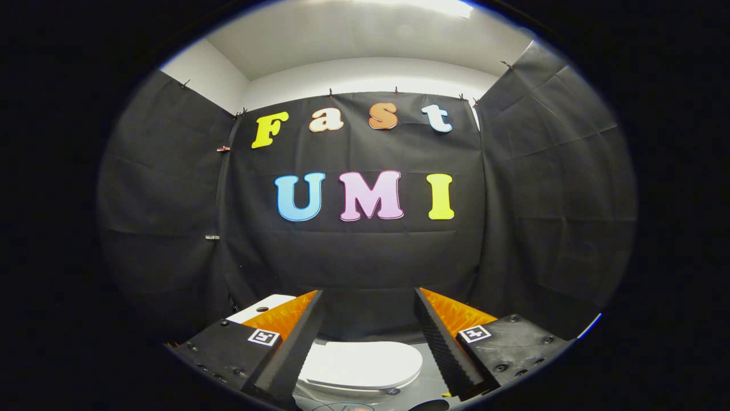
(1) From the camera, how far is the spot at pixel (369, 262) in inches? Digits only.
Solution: 39.9
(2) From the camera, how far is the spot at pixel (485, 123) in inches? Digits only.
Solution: 44.5
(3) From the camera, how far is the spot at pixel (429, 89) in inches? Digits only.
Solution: 54.2
